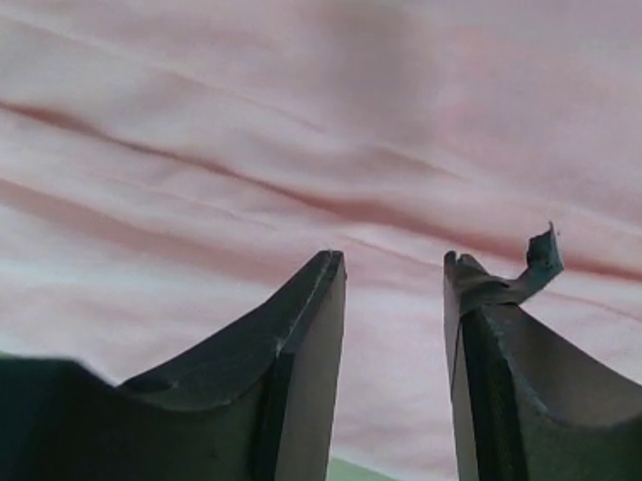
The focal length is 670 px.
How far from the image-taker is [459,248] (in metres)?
0.226

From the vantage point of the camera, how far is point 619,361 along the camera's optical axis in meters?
0.234

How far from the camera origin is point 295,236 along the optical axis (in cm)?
23.7

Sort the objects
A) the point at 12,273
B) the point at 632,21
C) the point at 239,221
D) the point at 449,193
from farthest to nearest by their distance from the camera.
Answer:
1. the point at 12,273
2. the point at 239,221
3. the point at 449,193
4. the point at 632,21

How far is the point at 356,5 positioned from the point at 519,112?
6.0cm

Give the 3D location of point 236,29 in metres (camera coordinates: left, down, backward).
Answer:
(0.026, -0.066, -0.208)

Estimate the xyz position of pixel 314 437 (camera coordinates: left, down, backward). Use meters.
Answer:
(0.001, 0.031, -0.107)

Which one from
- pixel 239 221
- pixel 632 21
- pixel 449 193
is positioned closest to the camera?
pixel 632 21

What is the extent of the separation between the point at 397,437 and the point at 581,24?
173mm

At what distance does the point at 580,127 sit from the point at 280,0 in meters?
0.101

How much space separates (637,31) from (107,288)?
0.208 m

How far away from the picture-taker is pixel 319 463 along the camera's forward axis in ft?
0.376

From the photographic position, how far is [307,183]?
8.95 inches

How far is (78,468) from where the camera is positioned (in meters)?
0.040

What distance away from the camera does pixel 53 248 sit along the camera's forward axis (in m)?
0.261

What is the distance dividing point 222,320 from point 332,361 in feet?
0.468

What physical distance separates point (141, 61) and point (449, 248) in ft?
0.392

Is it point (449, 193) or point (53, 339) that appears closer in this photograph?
point (449, 193)

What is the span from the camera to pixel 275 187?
23.0cm

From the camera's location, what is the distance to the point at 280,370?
83 millimetres

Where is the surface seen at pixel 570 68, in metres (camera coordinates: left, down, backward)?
(-0.076, -0.052, -0.191)

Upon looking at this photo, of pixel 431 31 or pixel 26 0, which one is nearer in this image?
pixel 431 31

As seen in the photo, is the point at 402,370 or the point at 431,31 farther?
the point at 402,370
